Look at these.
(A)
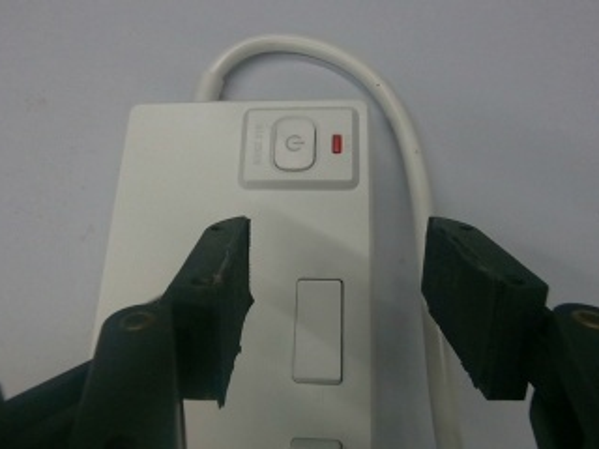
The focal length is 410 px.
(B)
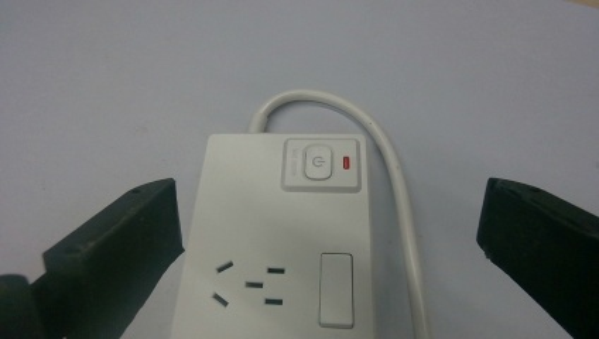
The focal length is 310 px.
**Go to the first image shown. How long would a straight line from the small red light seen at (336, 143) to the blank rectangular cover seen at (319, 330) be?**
It's about 5.8 cm.

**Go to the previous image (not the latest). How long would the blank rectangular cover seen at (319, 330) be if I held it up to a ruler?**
My estimate is 2.9 cm.

